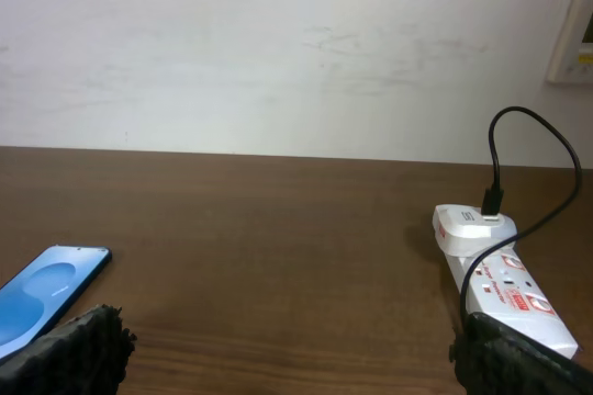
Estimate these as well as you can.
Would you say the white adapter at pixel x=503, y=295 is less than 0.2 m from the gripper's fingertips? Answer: no
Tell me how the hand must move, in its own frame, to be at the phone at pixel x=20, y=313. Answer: left: 0.238 m / down: 0.147 m / forward: 0.162 m
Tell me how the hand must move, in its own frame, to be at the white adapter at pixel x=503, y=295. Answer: right: 0.177 m / down: 0.131 m / forward: 0.169 m
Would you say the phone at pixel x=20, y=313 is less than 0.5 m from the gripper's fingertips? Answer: yes
